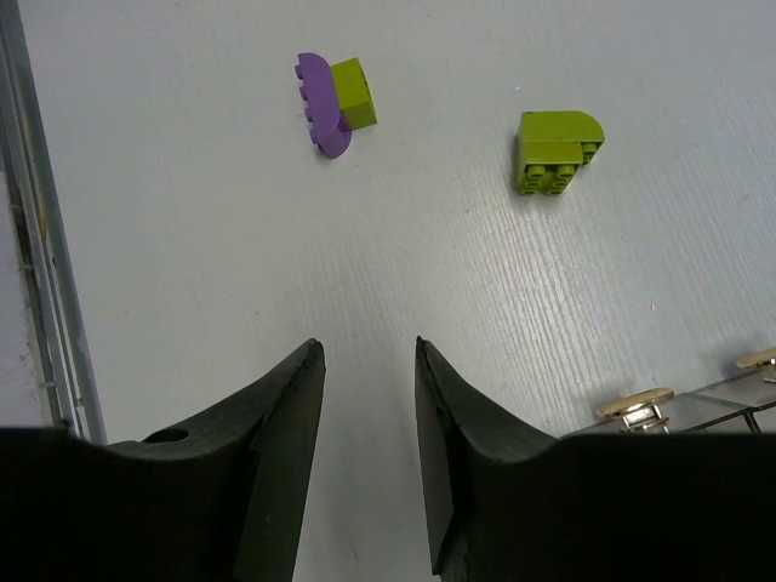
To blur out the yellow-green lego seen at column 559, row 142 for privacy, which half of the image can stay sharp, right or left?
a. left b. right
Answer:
a
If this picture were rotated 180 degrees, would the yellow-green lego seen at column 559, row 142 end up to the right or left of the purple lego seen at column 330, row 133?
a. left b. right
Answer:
a
